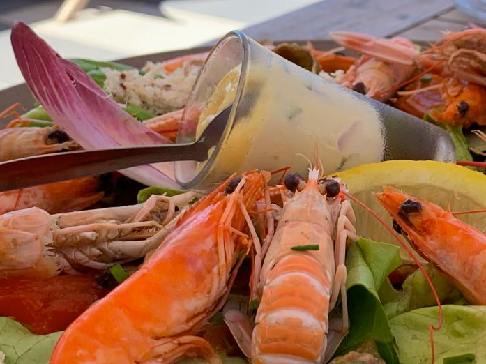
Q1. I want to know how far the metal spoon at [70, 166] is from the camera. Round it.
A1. 11 inches or so.

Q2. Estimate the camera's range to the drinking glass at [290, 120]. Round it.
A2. Close to 12 inches.

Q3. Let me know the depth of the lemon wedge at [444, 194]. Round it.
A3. It's roughly 12 inches from the lens.

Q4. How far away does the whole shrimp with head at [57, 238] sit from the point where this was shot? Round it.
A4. Roughly 12 inches.

